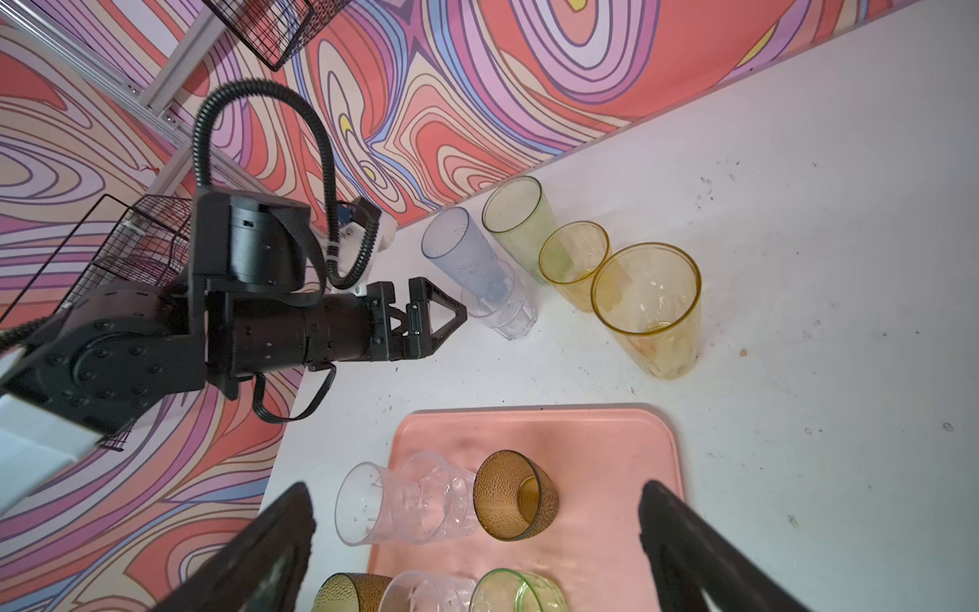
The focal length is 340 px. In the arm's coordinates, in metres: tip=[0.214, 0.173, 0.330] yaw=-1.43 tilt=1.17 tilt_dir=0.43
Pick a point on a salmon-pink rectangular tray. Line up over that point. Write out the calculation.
Salmon-pink rectangular tray: at (599, 451)
Where the gripper would land: (660, 544)
Error right in the image: about -0.036 m
Error up in the image: about 0.080 m
Image right, in the arm's axes = (cos(yaw), sin(yaw)) = (cos(-1.43), sin(-1.43)) = (0.140, -0.990)
Image up, in the arm's axes = (-sin(yaw), cos(yaw)) = (0.990, 0.140)
Move = error right * image right + error up * image up = -0.036 * (0.140, -0.990) + 0.080 * (0.990, 0.140) = (0.074, 0.047) m
Target = tip + move = (0.214, 0.173) + (0.074, 0.047) = (0.288, 0.220) m
Distance to move = sqrt(0.074^2 + 0.047^2) = 0.088 m
Lined up before moving (within 0.02 m)? 0.088 >= 0.02, so no
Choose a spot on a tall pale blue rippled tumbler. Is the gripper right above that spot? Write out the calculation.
Tall pale blue rippled tumbler: at (457, 247)
Where the gripper would land: (660, 544)
Error right in the image: about -0.131 m
Error up in the image: about 0.302 m
Image right, in the arm's axes = (cos(yaw), sin(yaw)) = (cos(-1.43), sin(-1.43)) = (0.140, -0.990)
Image up, in the arm's axes = (-sin(yaw), cos(yaw)) = (0.990, 0.140)
Move = error right * image right + error up * image up = -0.131 * (0.140, -0.990) + 0.302 * (0.990, 0.140) = (0.281, 0.172) m
Target = tip + move = (0.214, 0.173) + (0.281, 0.172) = (0.495, 0.345) m
Distance to move = sqrt(0.281^2 + 0.172^2) = 0.329 m
Lined up (within 0.02 m)? 0.329 >= 0.02, so no
